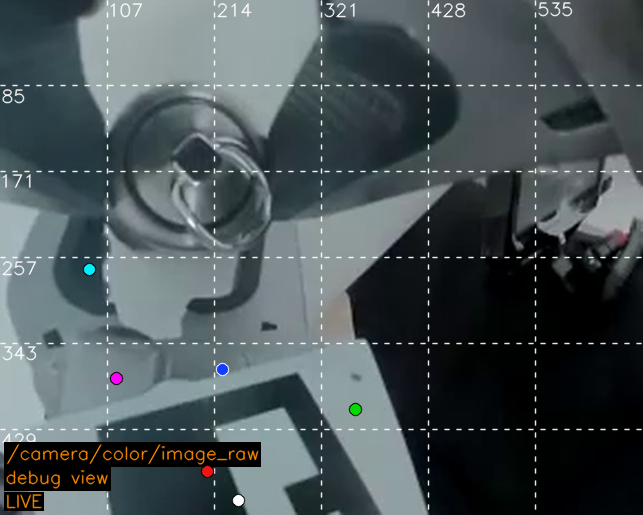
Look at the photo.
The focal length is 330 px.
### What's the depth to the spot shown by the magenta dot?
around 0.077 metres

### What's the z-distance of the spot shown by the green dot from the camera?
around 0.093 metres

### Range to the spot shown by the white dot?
around 0.061 metres

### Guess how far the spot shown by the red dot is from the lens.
around 0.064 metres

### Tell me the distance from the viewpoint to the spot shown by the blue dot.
around 0.105 metres

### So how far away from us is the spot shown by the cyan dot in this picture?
around 0.135 metres

